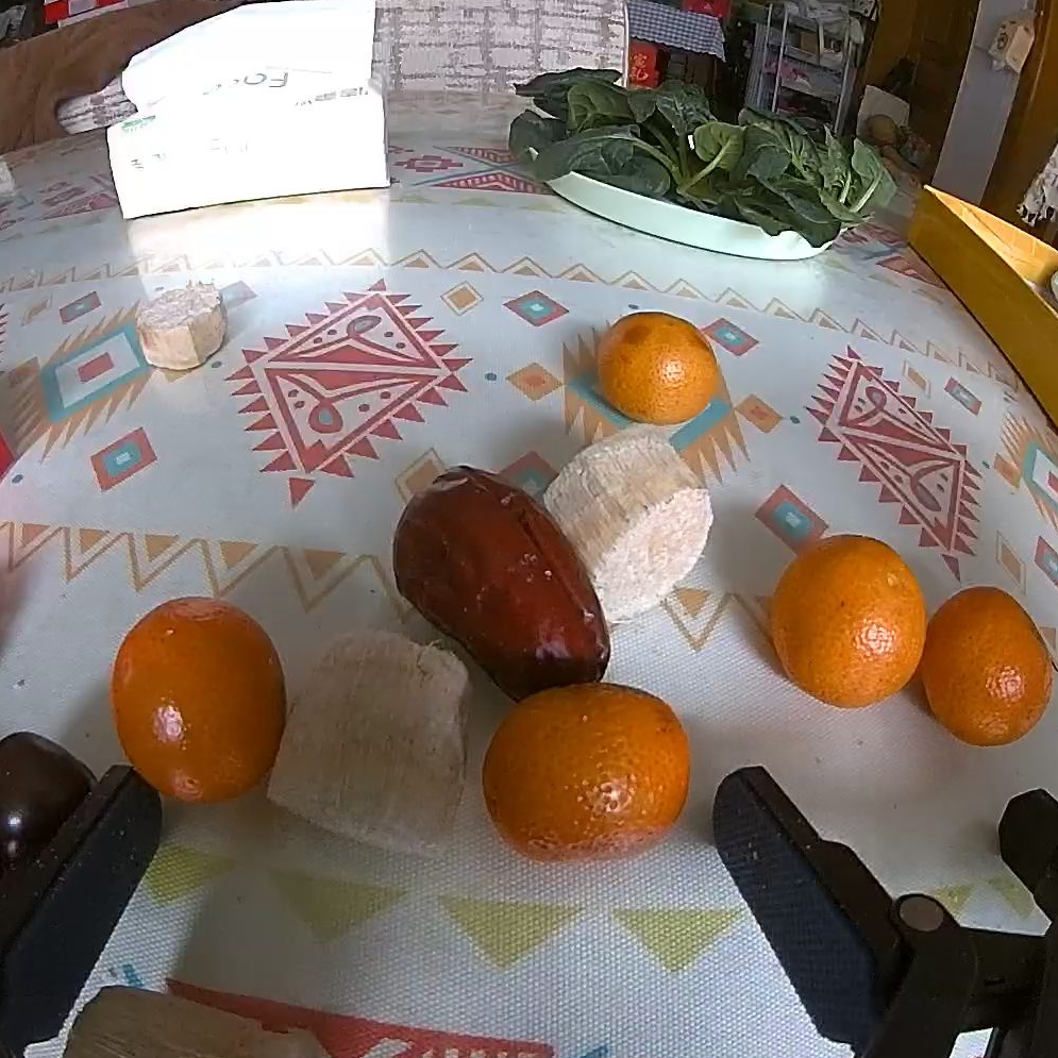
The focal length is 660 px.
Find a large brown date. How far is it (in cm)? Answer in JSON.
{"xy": [485, 563], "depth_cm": 10.8}
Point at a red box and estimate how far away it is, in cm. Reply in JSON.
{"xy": [644, 59], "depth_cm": 137.4}
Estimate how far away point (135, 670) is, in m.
0.09
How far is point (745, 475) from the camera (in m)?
0.16
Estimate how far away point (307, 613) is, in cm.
13.4
